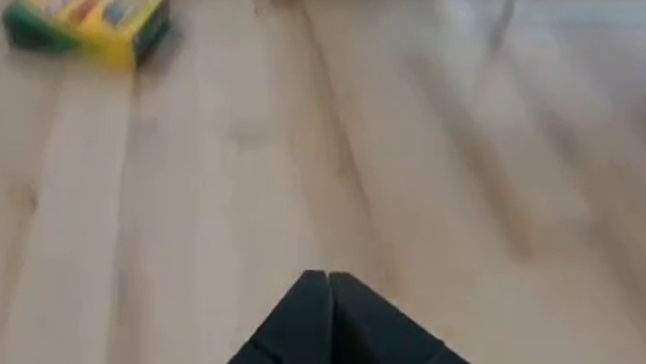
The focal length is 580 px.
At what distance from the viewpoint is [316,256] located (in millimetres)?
300

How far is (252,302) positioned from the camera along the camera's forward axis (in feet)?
0.91

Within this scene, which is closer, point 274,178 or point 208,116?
point 274,178

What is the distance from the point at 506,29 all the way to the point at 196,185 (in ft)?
1.02

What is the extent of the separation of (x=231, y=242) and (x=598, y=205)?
22.0cm

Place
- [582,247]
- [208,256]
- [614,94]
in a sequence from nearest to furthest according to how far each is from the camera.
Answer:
[208,256] < [582,247] < [614,94]

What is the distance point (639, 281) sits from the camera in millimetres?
315

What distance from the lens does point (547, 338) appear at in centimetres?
28.3

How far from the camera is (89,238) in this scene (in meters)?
0.29

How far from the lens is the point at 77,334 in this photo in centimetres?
25.1

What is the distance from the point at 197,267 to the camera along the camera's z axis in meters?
0.29

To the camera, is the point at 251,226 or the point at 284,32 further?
the point at 284,32

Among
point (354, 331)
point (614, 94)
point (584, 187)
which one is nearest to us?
point (354, 331)

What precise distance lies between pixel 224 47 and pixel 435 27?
0.18 meters

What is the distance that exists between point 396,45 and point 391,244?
7.97 inches

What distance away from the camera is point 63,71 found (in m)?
0.39

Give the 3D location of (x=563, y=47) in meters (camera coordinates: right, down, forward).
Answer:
(0.194, -0.109, 0.485)

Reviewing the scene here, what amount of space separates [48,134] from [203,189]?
0.349 ft

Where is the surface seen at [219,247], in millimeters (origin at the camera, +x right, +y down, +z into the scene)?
(-55, 34, 296)

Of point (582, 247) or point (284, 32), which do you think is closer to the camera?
point (582, 247)

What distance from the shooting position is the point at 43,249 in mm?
281

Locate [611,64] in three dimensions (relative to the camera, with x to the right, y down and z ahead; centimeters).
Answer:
(22.7, -9.2, 47.2)

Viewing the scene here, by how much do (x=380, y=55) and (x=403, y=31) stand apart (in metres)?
0.04
